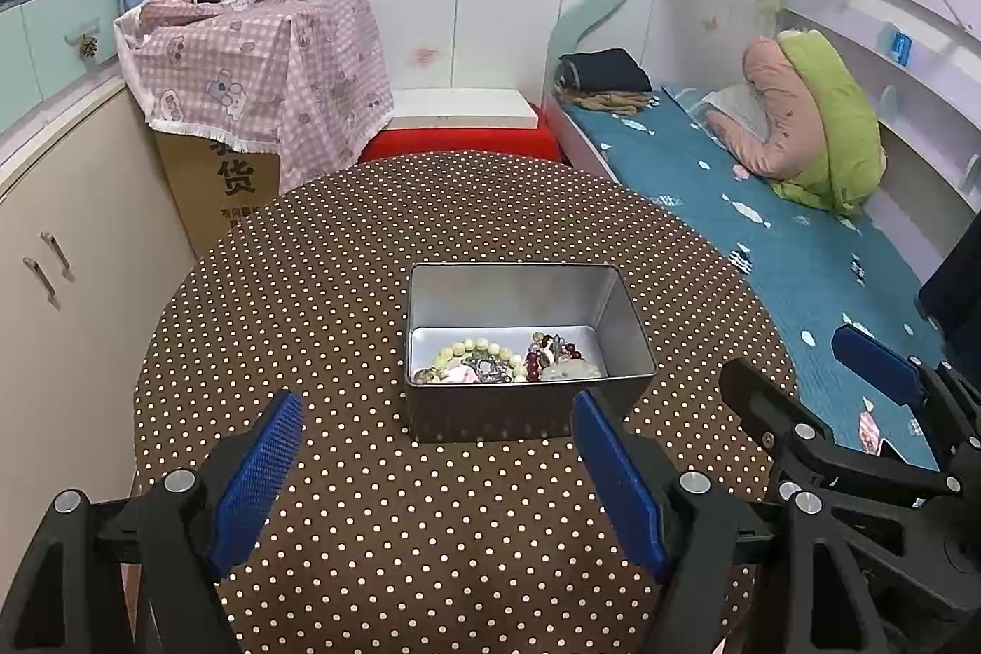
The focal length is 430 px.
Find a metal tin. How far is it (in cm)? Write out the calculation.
Location: (499, 301)
Edges: (530, 263), (530, 437)
Size in pixels = 437 − 263 = 174 px
Real size ≈ 11.6 cm
Depth = focal length × real size / size in pixels = 430 × 11.6 / 174 = 28.7 cm
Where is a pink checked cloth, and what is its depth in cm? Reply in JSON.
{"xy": [281, 67], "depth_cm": 80.5}
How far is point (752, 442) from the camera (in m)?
0.251
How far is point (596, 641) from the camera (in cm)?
16.8
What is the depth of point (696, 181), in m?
1.105
